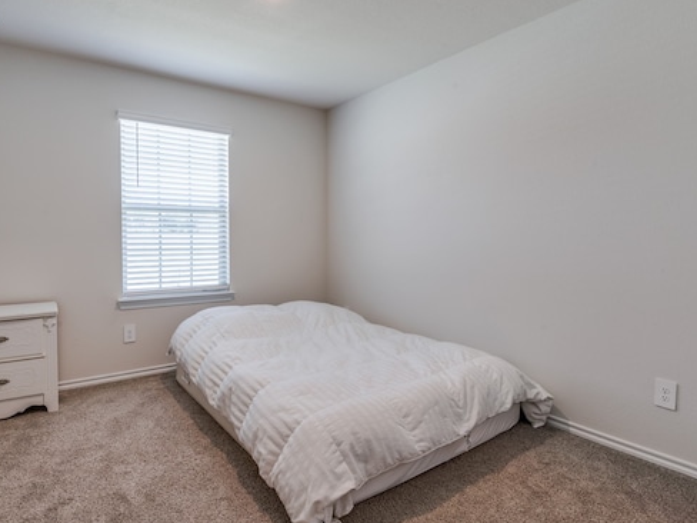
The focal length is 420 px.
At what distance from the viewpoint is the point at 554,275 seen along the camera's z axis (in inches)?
96.1

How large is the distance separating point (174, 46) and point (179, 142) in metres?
0.79

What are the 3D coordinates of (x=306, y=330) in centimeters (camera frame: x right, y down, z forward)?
(-29, 47, 287)

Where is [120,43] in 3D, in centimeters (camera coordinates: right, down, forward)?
(-145, -138, 258)

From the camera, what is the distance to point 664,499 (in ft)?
6.02

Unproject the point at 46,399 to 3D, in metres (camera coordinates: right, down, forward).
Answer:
(-1.84, 0.84, 2.50)

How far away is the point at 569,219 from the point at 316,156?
239cm

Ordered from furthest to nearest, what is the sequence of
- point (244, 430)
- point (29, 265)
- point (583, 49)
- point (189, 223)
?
point (189, 223)
point (29, 265)
point (583, 49)
point (244, 430)

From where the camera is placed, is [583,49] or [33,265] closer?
[583,49]

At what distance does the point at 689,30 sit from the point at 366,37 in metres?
1.58

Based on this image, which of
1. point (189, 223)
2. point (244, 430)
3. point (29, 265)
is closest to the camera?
point (244, 430)

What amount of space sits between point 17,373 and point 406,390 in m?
2.25

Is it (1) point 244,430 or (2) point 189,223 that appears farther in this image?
(2) point 189,223

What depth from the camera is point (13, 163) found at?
8.68ft

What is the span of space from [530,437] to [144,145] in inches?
126

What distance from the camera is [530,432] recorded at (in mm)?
2426

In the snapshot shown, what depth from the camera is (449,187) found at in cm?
298

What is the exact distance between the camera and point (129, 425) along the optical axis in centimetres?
240

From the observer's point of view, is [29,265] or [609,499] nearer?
[609,499]

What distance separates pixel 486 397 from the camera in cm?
216

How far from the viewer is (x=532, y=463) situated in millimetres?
2096

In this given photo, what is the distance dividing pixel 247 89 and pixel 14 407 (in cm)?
276

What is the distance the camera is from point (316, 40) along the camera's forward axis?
2611 millimetres
